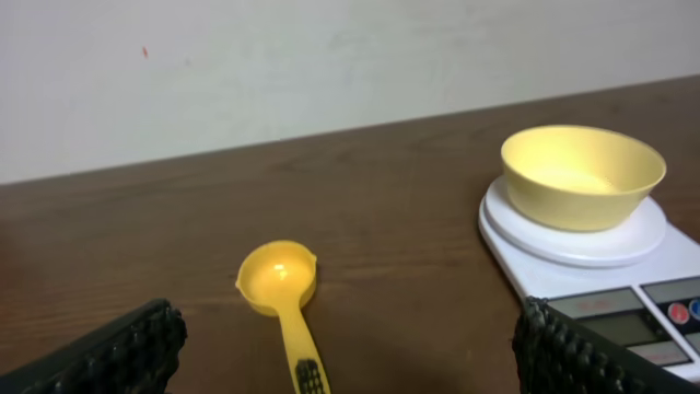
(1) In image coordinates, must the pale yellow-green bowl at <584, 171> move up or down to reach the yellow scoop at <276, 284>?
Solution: down
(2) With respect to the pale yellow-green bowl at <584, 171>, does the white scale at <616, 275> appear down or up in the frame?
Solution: down
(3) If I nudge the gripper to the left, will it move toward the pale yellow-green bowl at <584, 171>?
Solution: no
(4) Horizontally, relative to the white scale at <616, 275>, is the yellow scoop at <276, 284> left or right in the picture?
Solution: left
